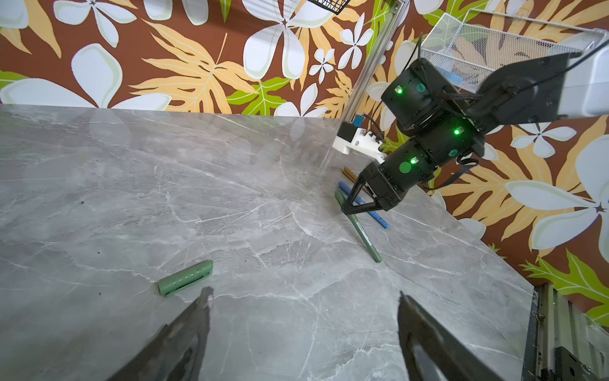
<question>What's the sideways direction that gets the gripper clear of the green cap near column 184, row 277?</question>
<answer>right</answer>
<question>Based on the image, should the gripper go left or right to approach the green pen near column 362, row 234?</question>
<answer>right</answer>
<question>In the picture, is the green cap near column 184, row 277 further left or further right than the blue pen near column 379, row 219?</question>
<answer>left</answer>
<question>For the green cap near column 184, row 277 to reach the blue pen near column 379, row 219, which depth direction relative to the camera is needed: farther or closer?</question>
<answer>farther</answer>
